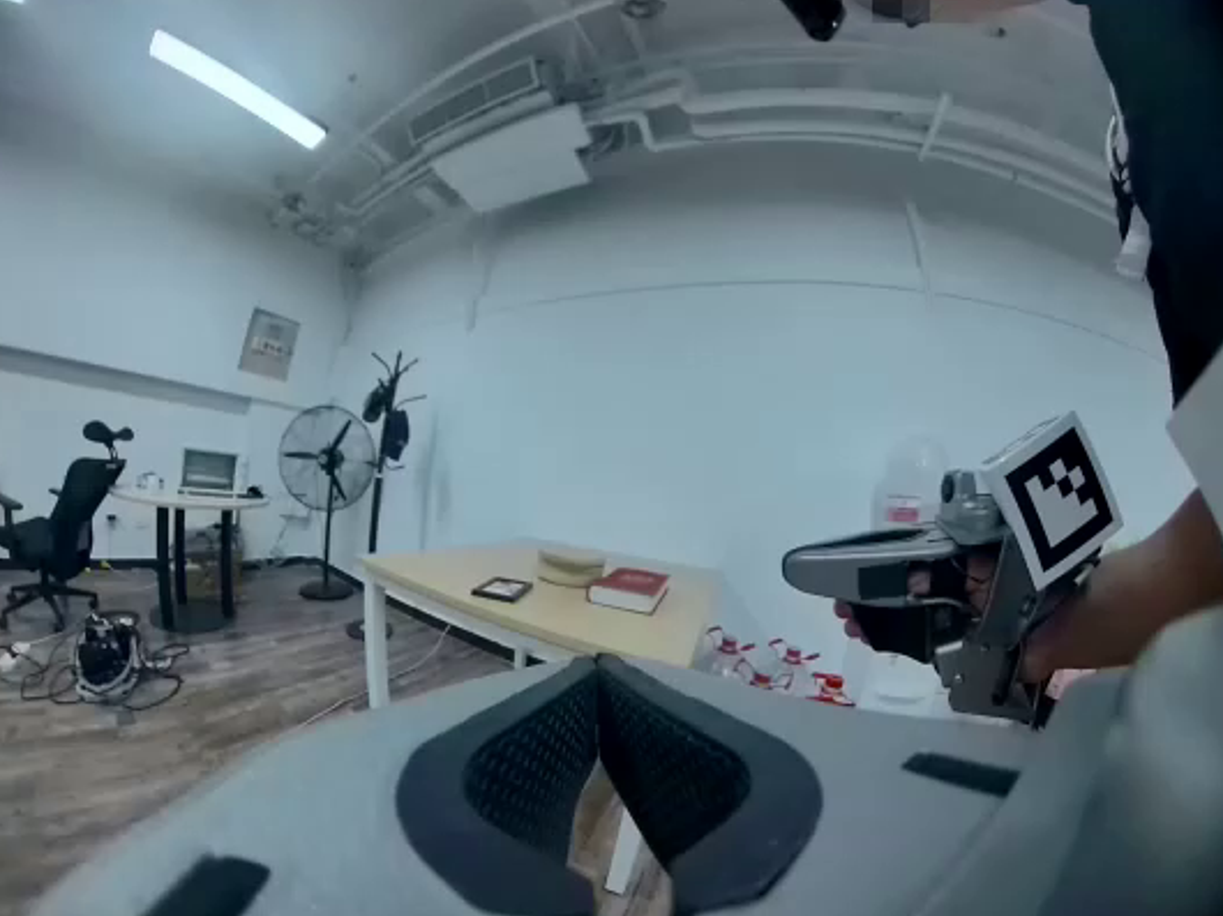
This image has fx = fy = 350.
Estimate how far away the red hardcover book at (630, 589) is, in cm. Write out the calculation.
Actual size ≈ 17.0 cm
Endpoints: (597, 583), (663, 595)
Size in the image = √((663 - 597)² + (595 - 583)²) = 67 px
Depth = focal length · actual size / size in the image = 350 · 17.0 / 67 = 88.8 cm
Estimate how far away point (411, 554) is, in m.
1.057
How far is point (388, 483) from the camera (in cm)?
235.1
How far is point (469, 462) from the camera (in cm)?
203.1
